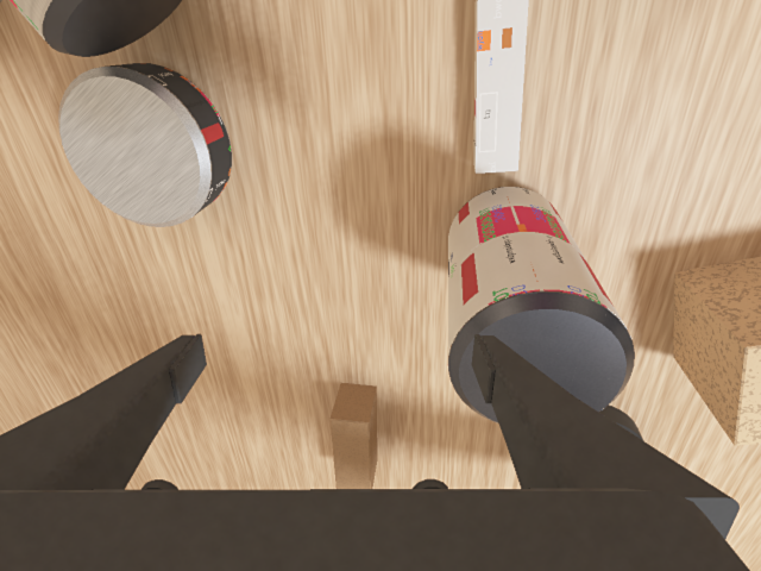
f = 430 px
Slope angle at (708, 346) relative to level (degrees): 90
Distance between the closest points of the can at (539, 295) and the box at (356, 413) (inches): 4.7
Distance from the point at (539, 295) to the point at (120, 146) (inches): 8.7
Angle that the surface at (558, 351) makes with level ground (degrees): 0
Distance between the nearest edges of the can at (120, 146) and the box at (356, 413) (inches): 6.5
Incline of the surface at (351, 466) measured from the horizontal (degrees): 0
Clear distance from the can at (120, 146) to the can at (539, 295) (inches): 5.3
